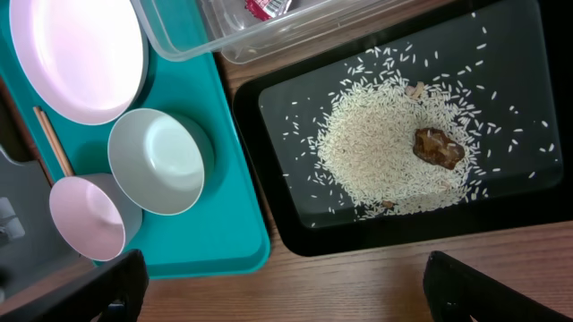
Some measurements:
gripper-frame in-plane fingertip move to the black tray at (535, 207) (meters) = 0.217 right / 0.069 down
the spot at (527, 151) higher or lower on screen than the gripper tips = higher
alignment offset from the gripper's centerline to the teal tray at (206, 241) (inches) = 4.1 left / 7.4 down
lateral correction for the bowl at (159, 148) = left
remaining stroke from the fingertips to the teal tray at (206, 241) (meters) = 0.233
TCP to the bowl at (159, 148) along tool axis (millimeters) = 255
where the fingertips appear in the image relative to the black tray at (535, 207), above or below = below
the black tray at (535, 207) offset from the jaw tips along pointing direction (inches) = 5.5
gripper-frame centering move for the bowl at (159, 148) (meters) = 0.154 left / 0.064 down
